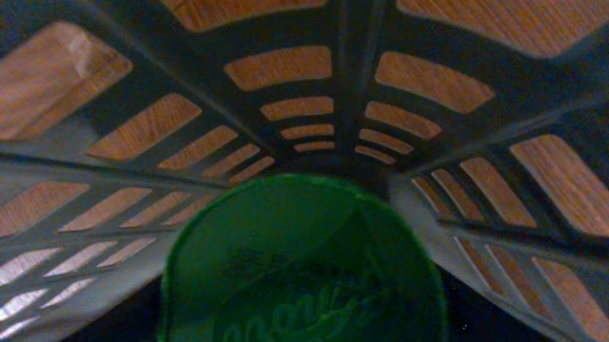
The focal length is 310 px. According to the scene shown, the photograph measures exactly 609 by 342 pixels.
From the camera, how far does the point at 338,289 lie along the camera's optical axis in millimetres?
71

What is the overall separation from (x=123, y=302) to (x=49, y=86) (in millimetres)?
217

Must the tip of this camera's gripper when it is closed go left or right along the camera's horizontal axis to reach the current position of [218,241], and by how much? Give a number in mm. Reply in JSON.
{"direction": "left", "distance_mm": 20}

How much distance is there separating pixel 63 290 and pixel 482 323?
17.2cm

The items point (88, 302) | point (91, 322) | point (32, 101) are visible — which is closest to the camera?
point (91, 322)

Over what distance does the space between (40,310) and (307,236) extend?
159 mm

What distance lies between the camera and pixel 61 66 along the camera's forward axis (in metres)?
0.213

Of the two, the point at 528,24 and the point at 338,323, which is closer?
the point at 338,323

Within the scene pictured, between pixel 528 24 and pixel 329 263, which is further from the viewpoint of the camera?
pixel 528 24

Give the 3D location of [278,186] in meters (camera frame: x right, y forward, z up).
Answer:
(-0.007, 0.076, -0.004)

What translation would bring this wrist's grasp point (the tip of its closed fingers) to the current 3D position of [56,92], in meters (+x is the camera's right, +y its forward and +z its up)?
(-0.171, 0.116, 0.088)

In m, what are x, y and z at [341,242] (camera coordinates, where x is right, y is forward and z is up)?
(0.008, 0.073, -0.017)

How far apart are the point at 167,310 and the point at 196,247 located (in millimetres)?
15

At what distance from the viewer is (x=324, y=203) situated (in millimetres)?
75

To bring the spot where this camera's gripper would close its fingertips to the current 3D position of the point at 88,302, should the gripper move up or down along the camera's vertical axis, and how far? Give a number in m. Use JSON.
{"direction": "down", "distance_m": 0.037}

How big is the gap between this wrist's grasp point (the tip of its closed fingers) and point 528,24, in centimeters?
18.6

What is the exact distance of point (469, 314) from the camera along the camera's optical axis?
0.068 metres

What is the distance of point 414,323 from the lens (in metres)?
0.068

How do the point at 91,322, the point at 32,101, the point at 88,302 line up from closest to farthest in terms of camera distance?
the point at 91,322 → the point at 88,302 → the point at 32,101

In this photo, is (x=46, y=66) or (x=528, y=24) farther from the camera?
(x=46, y=66)

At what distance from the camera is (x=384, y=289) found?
70 millimetres

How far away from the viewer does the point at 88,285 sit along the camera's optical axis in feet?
0.515

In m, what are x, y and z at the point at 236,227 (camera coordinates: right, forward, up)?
(-0.017, 0.076, -0.014)

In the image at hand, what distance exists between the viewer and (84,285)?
156mm

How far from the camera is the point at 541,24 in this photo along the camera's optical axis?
16.9 cm

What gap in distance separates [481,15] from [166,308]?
20.7 cm
